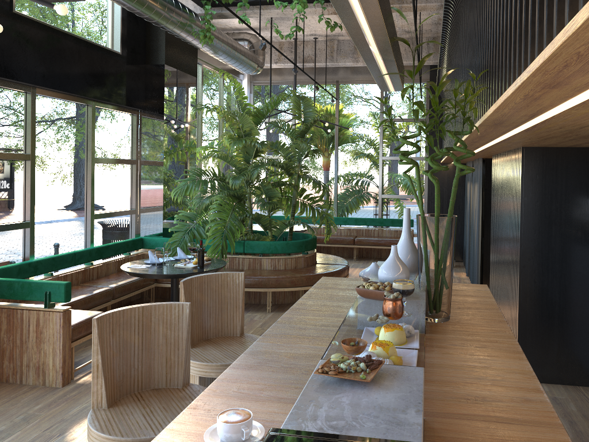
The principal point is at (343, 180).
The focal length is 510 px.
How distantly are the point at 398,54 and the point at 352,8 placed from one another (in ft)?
3.50

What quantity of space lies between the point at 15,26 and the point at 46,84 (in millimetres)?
647

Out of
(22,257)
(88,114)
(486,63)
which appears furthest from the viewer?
(88,114)

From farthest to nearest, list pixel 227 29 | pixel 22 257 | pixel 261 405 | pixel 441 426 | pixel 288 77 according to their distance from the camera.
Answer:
pixel 288 77, pixel 227 29, pixel 22 257, pixel 261 405, pixel 441 426

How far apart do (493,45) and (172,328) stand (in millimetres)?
2044

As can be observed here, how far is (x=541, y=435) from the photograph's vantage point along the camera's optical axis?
142 centimetres

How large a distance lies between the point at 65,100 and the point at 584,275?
569cm

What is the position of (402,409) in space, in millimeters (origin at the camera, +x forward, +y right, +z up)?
(1236, 145, -555)

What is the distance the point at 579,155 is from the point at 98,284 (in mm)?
5195

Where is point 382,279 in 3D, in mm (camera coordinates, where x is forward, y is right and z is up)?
(2437, 187, -474)

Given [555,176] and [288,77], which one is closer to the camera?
[555,176]

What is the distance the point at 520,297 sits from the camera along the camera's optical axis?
440 centimetres

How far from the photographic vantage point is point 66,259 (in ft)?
18.5

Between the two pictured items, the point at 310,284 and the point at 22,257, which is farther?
the point at 310,284

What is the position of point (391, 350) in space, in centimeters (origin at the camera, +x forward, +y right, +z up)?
(165, 16, -55)

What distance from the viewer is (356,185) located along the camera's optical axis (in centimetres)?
1104

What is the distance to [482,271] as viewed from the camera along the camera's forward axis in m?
7.49

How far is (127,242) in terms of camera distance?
6783 millimetres

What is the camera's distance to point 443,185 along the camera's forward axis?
10.5 m

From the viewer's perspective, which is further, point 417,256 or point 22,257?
point 22,257

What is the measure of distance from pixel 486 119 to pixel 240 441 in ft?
5.49

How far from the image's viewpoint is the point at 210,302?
3249mm

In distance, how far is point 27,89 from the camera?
5226mm
